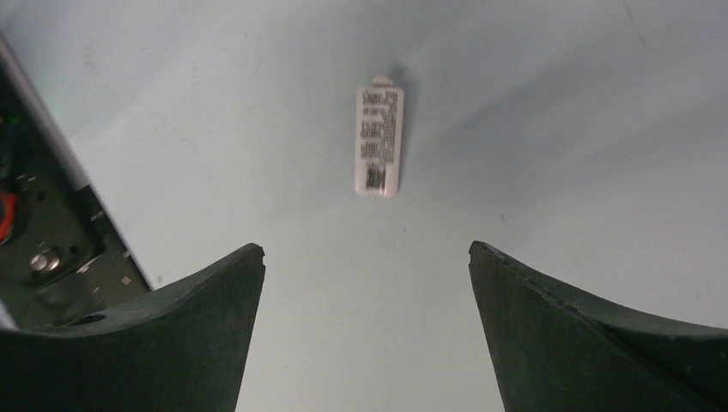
Query: How deep is the small white strip relative to the fingertips, in the gripper's pointing direction (cm)? Roughly is fine. Spell it out.
Result: Seven centimetres.
Query: remaining TCP advance to the metal rail (cm)? Roughly is fine. Spell it out.
Result: Ten centimetres.
Query: How far left or right should I steer the arm to line up with the metal rail (cm)? Roughly is fine. Spell it out.
Result: Left twenty centimetres.
